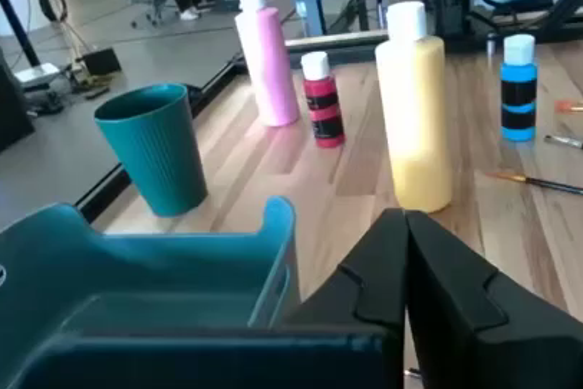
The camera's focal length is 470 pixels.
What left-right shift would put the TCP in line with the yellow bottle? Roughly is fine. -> right by 1 inch
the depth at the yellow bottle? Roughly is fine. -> 13 inches
